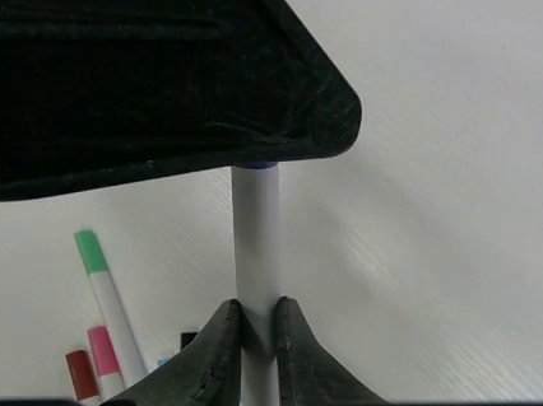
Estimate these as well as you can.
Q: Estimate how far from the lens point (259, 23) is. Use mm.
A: 91 mm
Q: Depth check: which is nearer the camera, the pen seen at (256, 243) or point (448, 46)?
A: The pen seen at (256, 243)
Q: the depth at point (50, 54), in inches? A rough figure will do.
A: 3 in
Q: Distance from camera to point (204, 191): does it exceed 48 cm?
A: Nope
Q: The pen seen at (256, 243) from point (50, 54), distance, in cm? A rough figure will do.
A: 7 cm
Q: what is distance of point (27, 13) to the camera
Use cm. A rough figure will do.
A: 8 cm
